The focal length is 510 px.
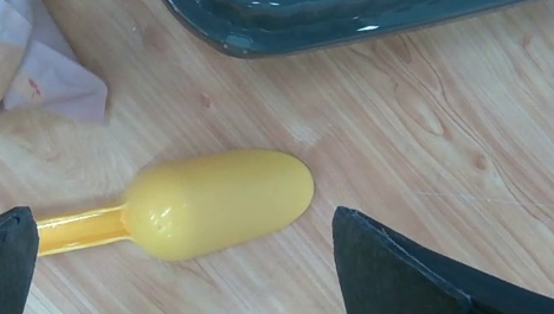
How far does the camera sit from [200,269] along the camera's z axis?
32.1cm

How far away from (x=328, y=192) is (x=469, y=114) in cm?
10.5

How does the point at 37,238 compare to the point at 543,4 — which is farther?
the point at 543,4

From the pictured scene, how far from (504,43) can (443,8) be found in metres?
0.105

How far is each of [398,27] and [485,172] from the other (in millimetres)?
135

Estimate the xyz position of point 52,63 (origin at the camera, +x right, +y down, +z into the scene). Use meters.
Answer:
(-0.119, -0.050, 0.253)

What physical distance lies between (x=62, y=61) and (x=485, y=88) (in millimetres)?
267

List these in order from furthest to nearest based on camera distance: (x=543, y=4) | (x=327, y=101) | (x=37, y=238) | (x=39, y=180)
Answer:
(x=543, y=4) > (x=327, y=101) > (x=39, y=180) > (x=37, y=238)

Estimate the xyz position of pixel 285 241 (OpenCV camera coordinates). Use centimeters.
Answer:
(0.4, 5.4, 33.2)

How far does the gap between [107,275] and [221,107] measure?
13.0 centimetres

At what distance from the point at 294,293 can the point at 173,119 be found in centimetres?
13.6

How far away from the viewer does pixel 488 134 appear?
358mm

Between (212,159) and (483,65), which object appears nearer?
(212,159)

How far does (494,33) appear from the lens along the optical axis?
35.8 cm

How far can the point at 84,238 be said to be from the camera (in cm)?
28.6

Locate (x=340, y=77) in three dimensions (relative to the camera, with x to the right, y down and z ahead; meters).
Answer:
(0.038, -0.051, 0.338)

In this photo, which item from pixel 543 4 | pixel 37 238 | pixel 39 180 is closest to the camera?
pixel 37 238

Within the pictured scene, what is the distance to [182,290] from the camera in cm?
31.9

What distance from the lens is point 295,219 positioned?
33.0cm

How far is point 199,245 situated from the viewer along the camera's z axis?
286mm

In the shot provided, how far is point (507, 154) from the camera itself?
1.184ft

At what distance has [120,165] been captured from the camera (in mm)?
310

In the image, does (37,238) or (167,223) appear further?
(167,223)
